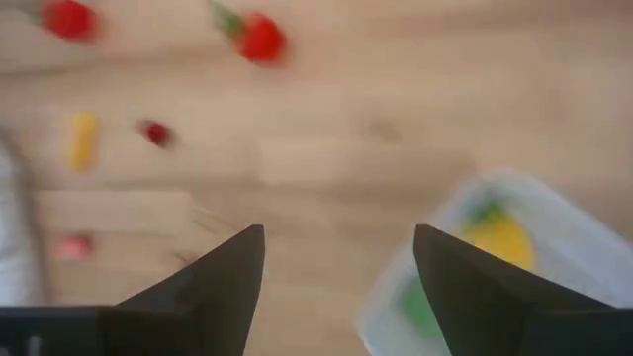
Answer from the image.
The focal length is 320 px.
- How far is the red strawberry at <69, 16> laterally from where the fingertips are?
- 0.246m to the left to line up with the red strawberry at <69, 16>.
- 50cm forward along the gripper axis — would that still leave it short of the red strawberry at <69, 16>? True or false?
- False
